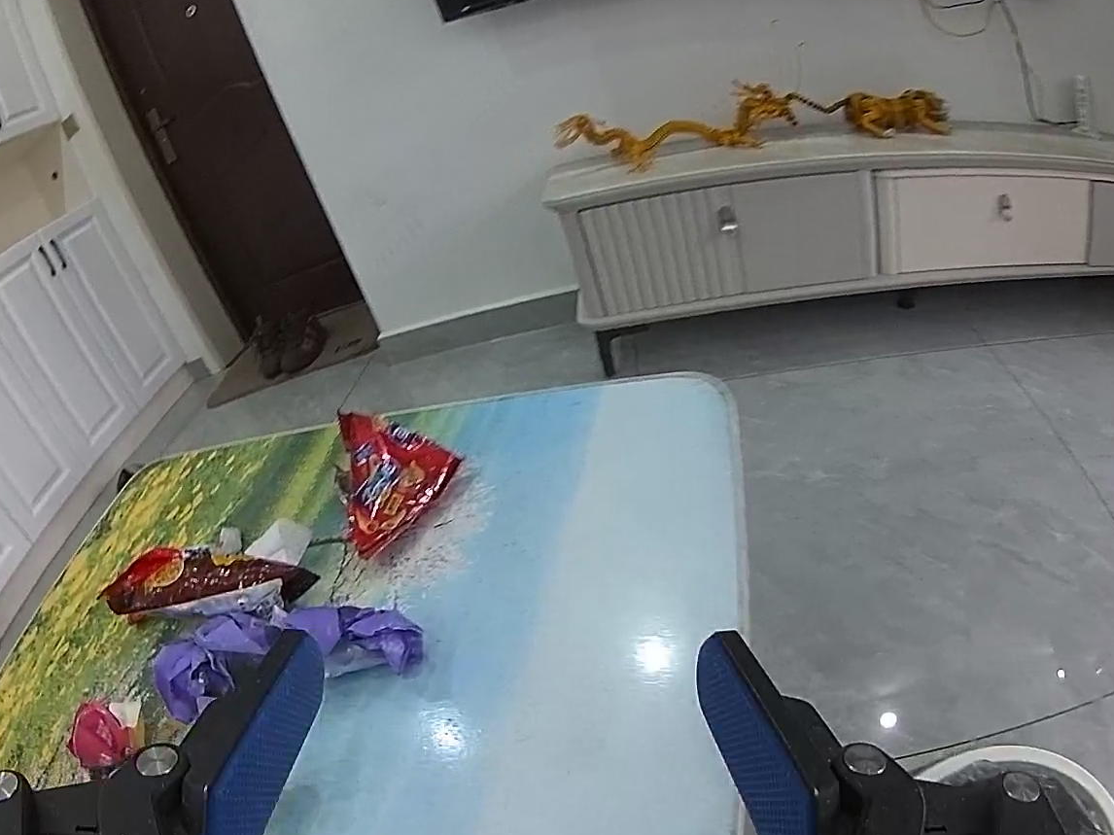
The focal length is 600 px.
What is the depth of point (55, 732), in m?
0.30
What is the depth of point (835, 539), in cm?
77.1
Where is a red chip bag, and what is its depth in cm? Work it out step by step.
Position in the image: (399, 470)
Endpoints: (349, 486), (451, 476)
Size in the image = √((451 - 349)² + (486 - 476)²) = 102 px
Actual size ≈ 6.0 cm
Distance = focal length · actual size / size in the image = 600 · 6.0 / 102 = 35.3 cm
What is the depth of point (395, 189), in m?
1.33
